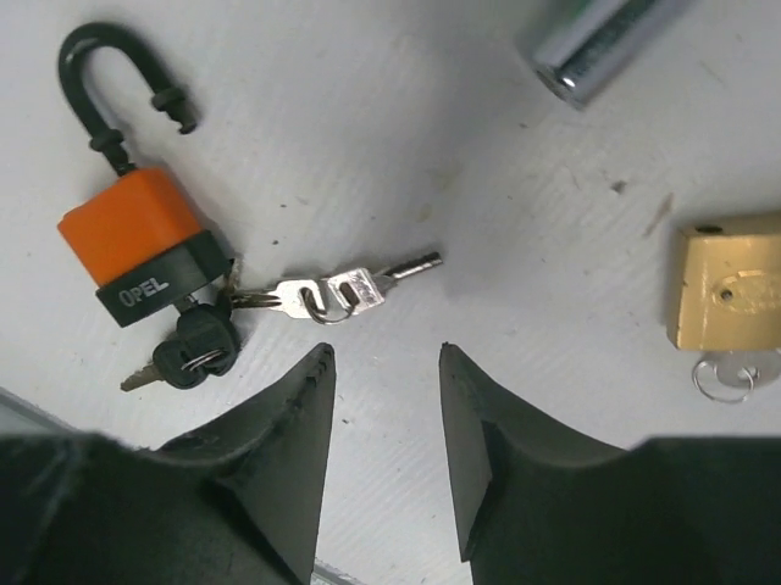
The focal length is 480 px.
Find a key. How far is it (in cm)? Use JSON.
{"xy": [359, 289], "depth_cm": 17.0}
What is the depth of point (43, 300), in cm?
19.5
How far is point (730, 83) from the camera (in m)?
0.13
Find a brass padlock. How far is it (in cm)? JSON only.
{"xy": [725, 299], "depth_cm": 13.9}
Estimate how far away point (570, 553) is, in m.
0.05
